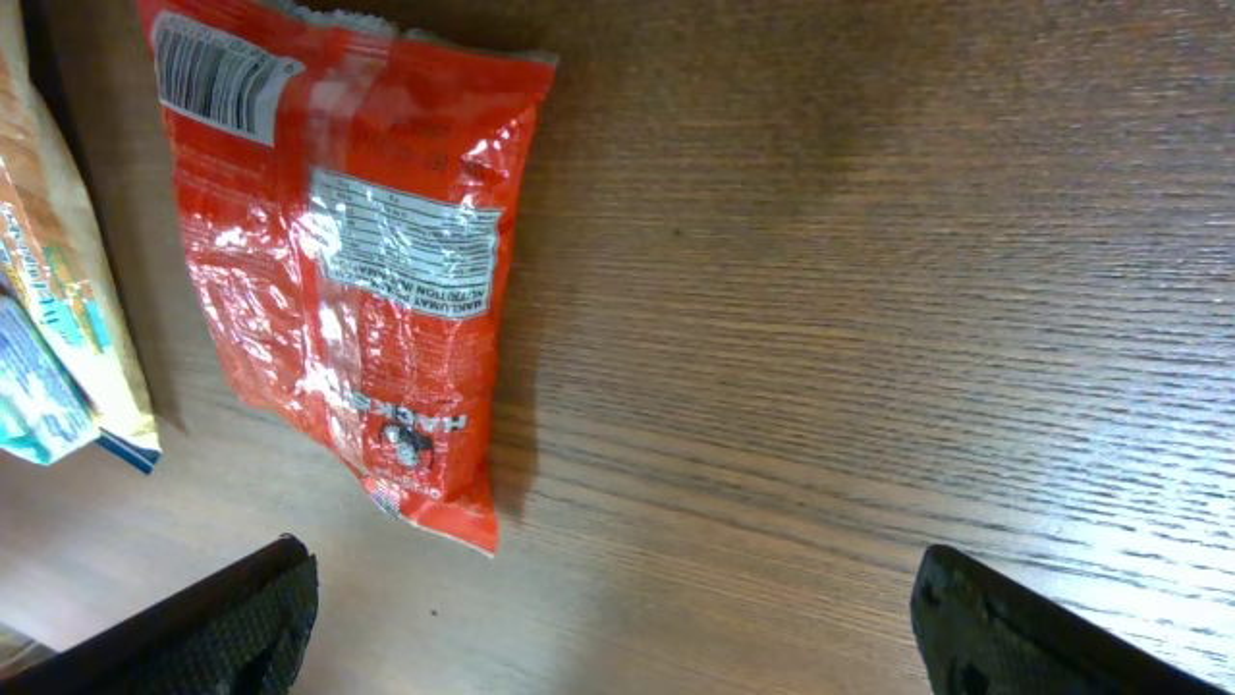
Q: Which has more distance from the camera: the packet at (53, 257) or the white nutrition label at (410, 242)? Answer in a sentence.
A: Between the packet at (53, 257) and the white nutrition label at (410, 242), the one that lies farther from the camera is the packet.
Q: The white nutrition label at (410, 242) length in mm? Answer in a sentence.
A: Taking its longest dimension, the white nutrition label at (410, 242) measures about 41 mm.
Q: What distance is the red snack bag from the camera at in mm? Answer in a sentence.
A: The distance between the lens and the red snack bag is 135 mm.
